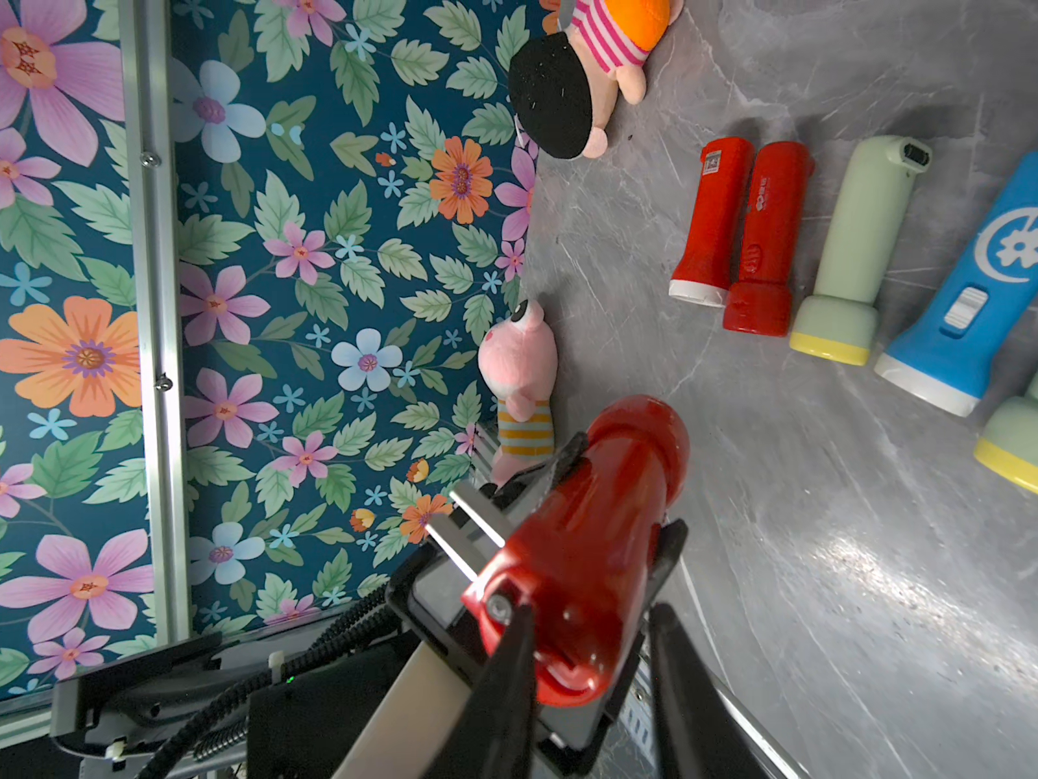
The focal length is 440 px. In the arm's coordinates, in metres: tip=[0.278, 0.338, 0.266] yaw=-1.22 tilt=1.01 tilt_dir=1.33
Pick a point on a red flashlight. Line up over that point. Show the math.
Red flashlight: at (759, 304)
Spot straight below the gripper: (585, 628)
Gap right in the image ~ -0.087 m, after correcting for the viewing angle (in raw pixels, the point is right of the landing spot)
Gap up in the image ~ 0.104 m
Image right, in the arm's axes = (cos(yaw), sin(yaw)) = (cos(-1.22), sin(-1.22)) = (0.344, -0.939)
Image up, in the arm's axes = (-sin(yaw), cos(yaw)) = (0.939, 0.344)
Move = gap right * image right + gap up * image up = -0.087 * (0.344, -0.939) + 0.104 * (0.939, 0.344) = (0.068, 0.117) m
Target = tip + move = (0.278, 0.338) + (0.068, 0.117) = (0.346, 0.455) m
Distance to move = sqrt(0.068**2 + 0.117**2) = 0.135 m
Lined up before the move (within 0.02 m)? 0.135 >= 0.02, so no
